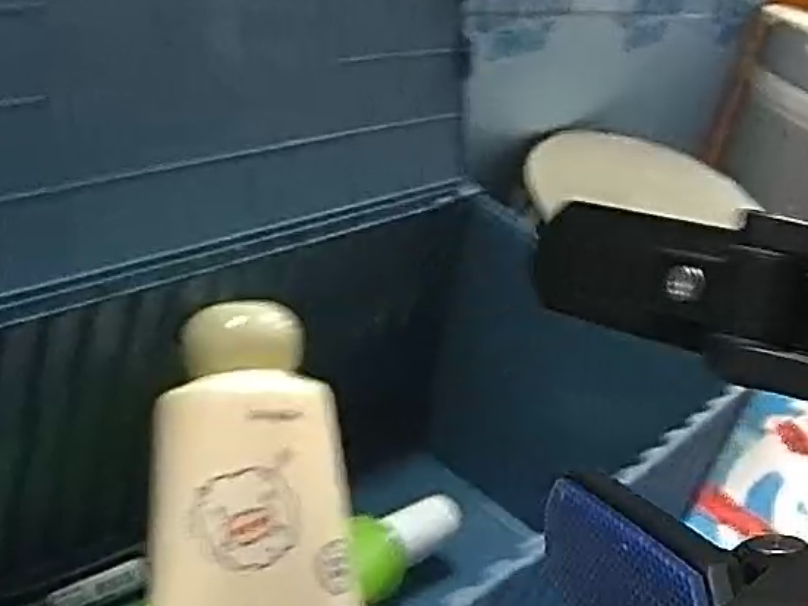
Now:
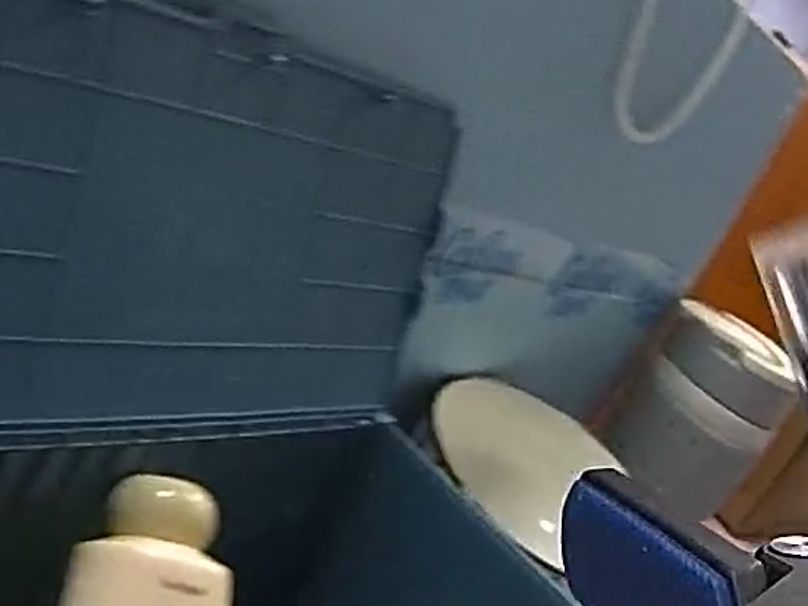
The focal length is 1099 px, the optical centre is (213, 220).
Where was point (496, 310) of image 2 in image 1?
[563, 54]
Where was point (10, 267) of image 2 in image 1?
out of view
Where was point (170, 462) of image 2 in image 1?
[240, 286]
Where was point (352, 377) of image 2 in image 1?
[419, 153]
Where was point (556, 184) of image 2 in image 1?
out of view
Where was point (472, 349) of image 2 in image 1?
[550, 101]
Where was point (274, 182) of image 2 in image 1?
out of view
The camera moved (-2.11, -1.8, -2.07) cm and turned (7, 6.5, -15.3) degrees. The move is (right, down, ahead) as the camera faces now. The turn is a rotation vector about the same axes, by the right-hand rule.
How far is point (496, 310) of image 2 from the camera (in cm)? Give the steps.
Same point in image 1: (563, 54)
Lens distortion: too large to triangulate
Depth ≈ 41.6 cm
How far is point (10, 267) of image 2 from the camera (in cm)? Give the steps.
Same point in image 1: out of view, so can't triangulate
Depth ≈ 23.0 cm
